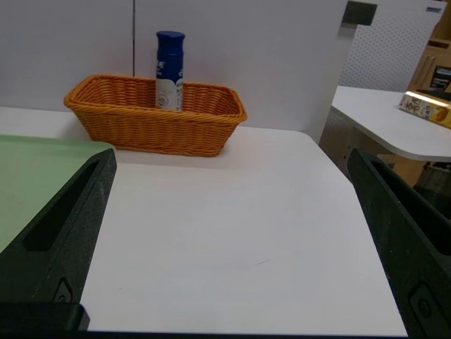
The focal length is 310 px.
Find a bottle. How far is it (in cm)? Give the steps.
Location: (169, 57)
Opposite edges: (156, 70), (182, 71)
Span in the image = sqrt((182 - 156)^2 + (71 - 70)^2) = 26 px
Physical span ≈ 4.6 cm
Distance = focal length * physical span / span in the image = 310 * 4.6 / 26 = 54.8 cm
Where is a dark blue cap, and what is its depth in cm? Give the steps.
Location: (171, 38)
Opposite edges: (158, 42), (182, 43)
Span in the image = sqrt((182 - 158)^2 + (43 - 42)^2) = 24 px
Physical span ≈ 4.0 cm
Distance = focal length * physical span / span in the image = 310 * 4.0 / 24 = 51.7 cm
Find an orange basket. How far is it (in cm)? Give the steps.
Location: (128, 127)
Opposite edges: (67, 107), (237, 124)
Span in the image = sqrt((237 - 67)^2 + (124 - 107)^2) = 171 px
Physical span ≈ 26.1 cm
Distance = focal length * physical span / span in the image = 310 * 26.1 / 171 = 47.3 cm
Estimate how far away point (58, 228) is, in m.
0.08
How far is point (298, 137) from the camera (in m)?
0.68
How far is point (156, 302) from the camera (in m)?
0.28
